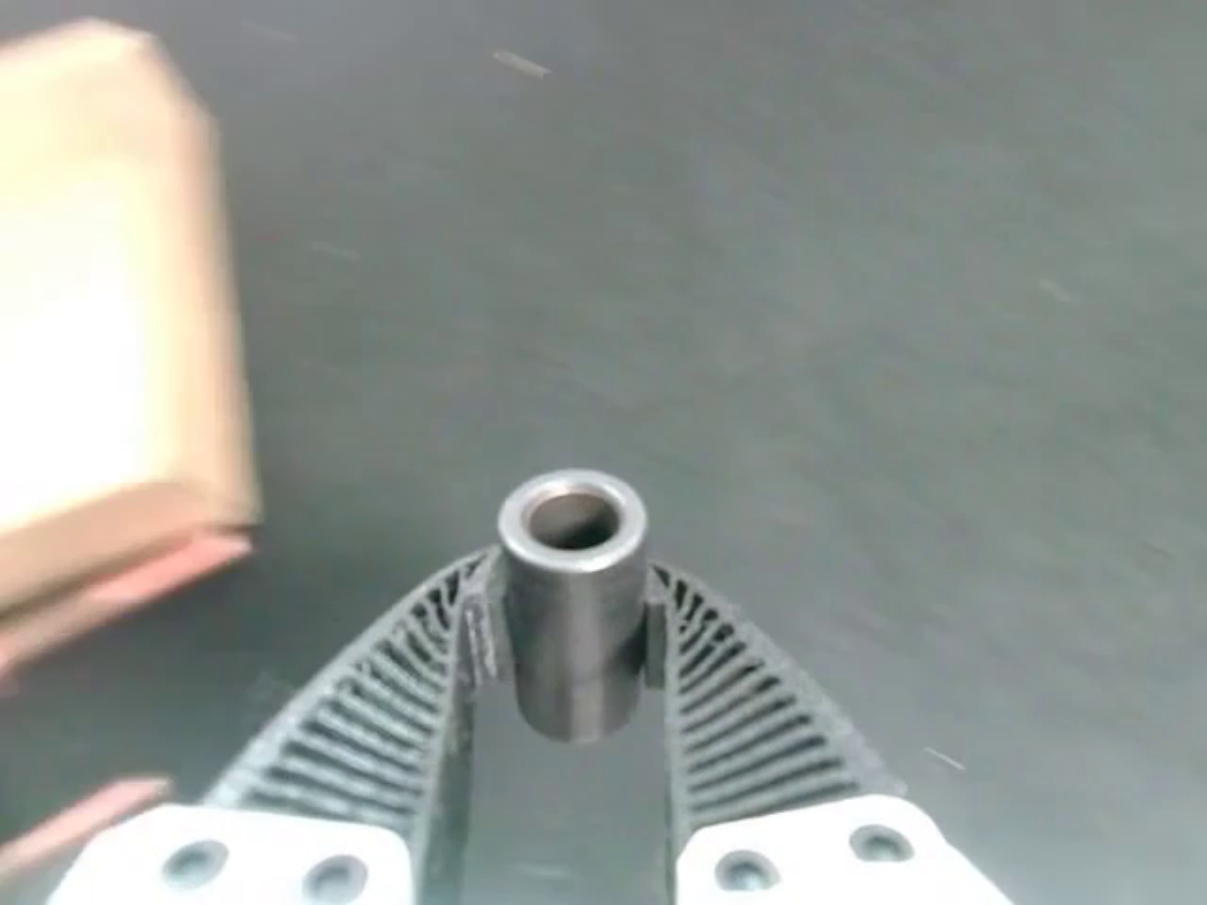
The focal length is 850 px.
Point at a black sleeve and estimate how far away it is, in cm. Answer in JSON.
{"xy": [572, 632], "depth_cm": 11.4}
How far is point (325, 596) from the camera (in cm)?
22.9
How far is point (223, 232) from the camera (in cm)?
27.6
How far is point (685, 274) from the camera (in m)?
0.252
